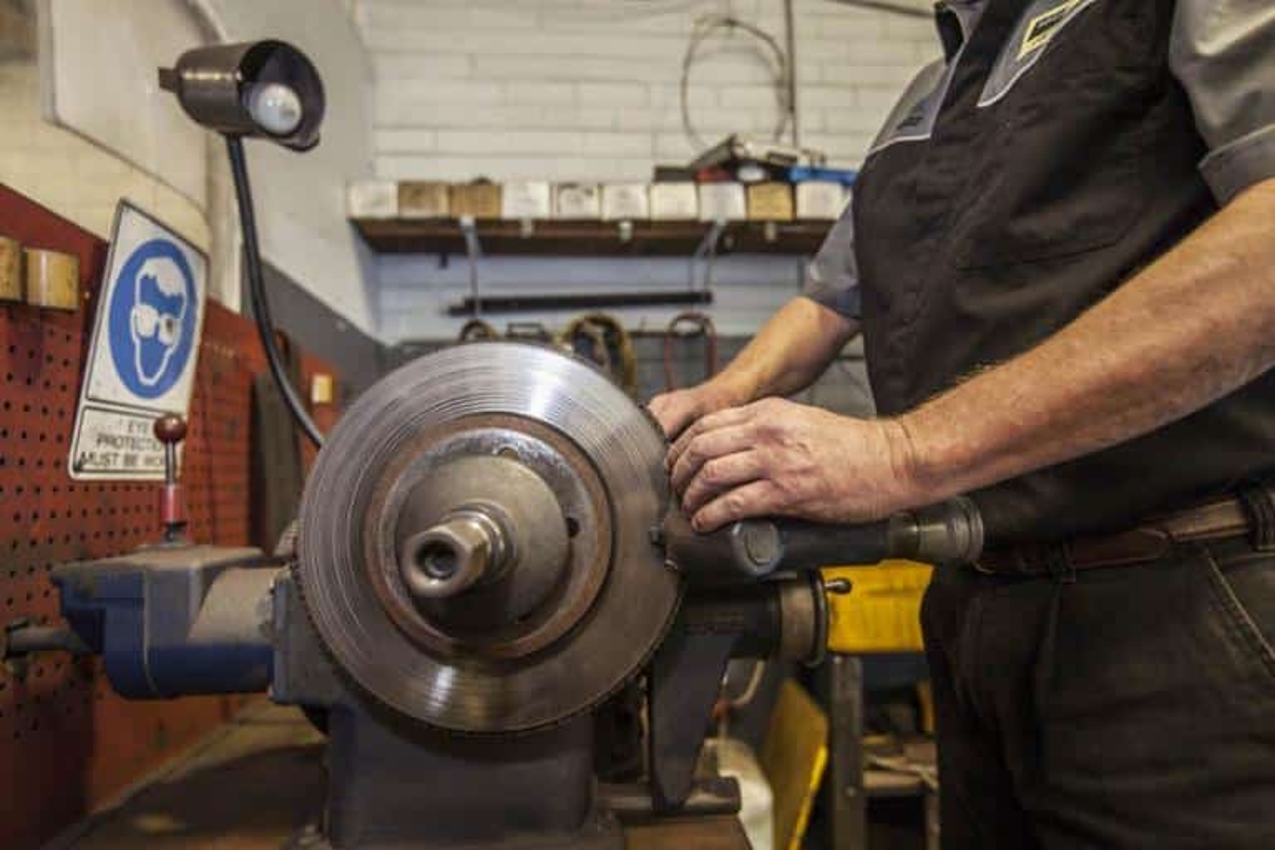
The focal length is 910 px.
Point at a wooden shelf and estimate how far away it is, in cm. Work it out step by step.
Position in the image: (590, 236)
Edge pixels: (357, 229), (822, 239)
Span in pixels = sqrt((822 - 357)**2 + (239 - 229)**2) = 465 px
Real span ~ 113.3 cm
Depth = focal length * real span / span in pixels = 910 * 113.3 / 465 = 221.7 cm
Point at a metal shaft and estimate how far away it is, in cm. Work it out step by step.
Position in the image: (454, 555)
Edge pixels: (404, 580), (503, 530)
Span in pixels = sqrt((503 - 404)**2 + (580 - 530)**2) = 111 px
Real span ~ 7.4 cm
Depth = focal length * real span / span in pixels = 910 * 7.4 / 111 = 60.7 cm
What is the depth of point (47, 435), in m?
0.866
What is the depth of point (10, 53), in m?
0.904
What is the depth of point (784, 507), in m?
0.663
